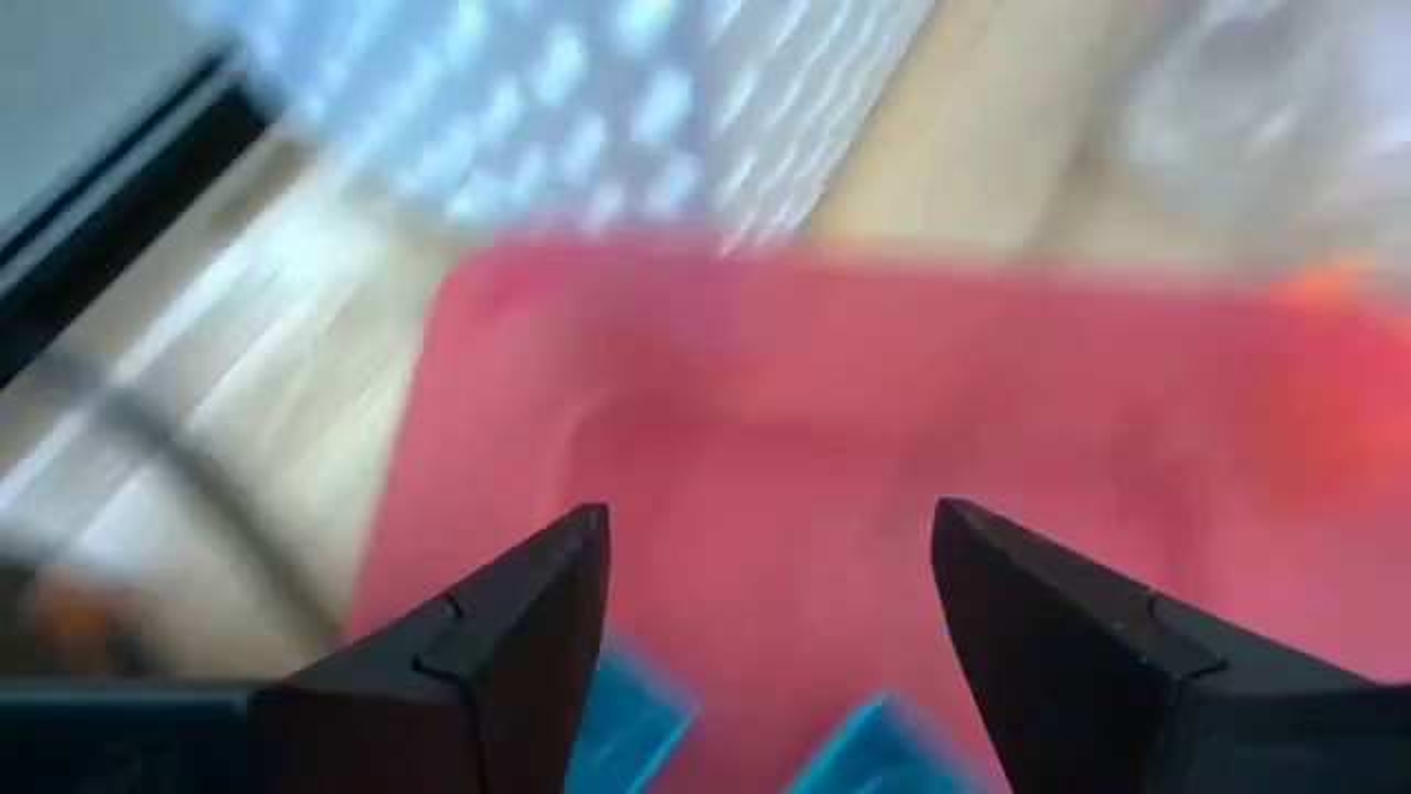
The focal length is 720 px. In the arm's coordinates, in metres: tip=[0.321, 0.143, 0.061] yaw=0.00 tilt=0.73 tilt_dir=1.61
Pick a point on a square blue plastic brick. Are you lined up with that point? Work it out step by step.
Square blue plastic brick: pixel (640, 713)
Where the gripper would land if lowered vertically: (763, 590)
Error right in the image: about -0.027 m
Error up in the image: about -0.028 m
Image right, in the arm's axes = (cos(yaw), sin(yaw)) = (cos(0.00), sin(0.00)) = (1.000, 0.000)
Image up, in the arm's axes = (-sin(yaw), cos(yaw)) = (0.000, 1.000)
Move = error right * image right + error up * image up = -0.027 * (1.000, 0.000) + (-0.028) * (0.000, 1.000) = (-0.027, -0.028) m
Target = tip + move = (0.321, 0.143) + (-0.027, -0.028) = (0.294, 0.115) m
Length of the move = sqrt((-0.027)^2 + (-0.028)^2) = 0.039 m
Lined up (within 0.02 m)? 0.039 >= 0.02, so no
